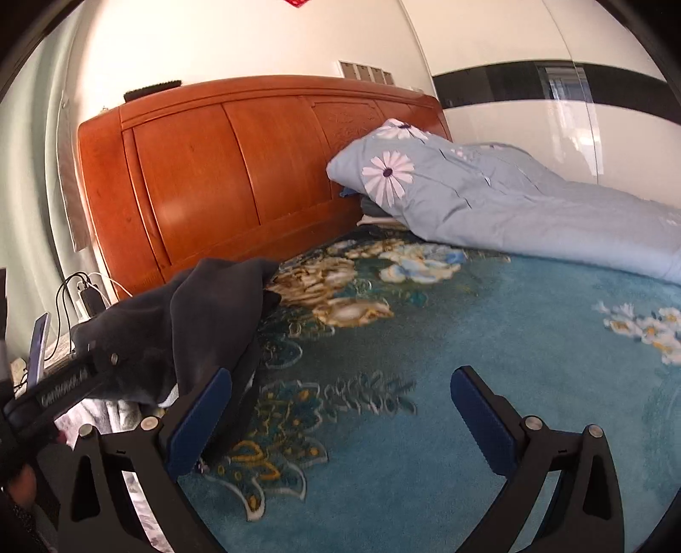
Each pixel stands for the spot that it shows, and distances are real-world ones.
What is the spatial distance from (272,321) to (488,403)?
0.38 metres

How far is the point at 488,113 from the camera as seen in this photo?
116.2cm

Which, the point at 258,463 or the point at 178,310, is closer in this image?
the point at 258,463

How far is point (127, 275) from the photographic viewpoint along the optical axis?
44.7 cm

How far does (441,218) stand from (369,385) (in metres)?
0.45

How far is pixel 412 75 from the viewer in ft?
3.89

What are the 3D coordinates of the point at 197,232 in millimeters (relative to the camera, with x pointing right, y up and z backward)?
(-336, 138, -538)

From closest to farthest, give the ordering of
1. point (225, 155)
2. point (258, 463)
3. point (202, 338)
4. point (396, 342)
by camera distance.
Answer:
point (258, 463) → point (202, 338) → point (396, 342) → point (225, 155)

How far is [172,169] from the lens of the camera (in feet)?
1.53

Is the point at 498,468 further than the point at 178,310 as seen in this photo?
No

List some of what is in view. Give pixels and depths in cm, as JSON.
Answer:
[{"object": "orange wooden headboard", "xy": [204, 179], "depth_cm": 52.0}, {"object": "light blue flowered quilt", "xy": [490, 196], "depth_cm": 58.4}, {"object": "teal blanket", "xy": [426, 383], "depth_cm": 23.6}]

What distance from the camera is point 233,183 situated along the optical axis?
0.57m

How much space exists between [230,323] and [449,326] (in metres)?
0.26

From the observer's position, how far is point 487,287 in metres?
0.36

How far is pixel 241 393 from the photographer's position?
235mm

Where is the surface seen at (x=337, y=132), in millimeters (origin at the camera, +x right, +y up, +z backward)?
(-8, 521, -741)

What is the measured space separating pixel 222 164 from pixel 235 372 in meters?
0.53

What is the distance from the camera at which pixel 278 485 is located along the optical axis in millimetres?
161
